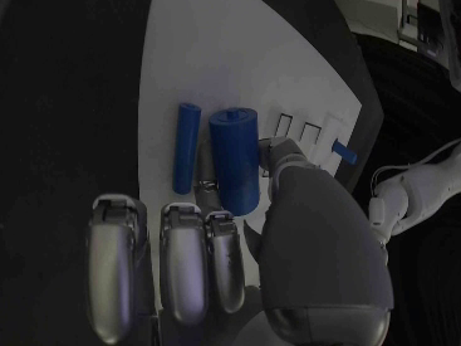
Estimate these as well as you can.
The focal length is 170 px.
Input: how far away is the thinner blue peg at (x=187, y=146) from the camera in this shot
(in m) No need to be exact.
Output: about 0.11 m
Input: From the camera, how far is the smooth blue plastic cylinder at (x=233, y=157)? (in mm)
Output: about 110 mm
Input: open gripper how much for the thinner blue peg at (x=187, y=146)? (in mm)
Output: about 15 mm
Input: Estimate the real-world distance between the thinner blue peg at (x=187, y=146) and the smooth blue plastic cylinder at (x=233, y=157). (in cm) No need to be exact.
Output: about 3 cm
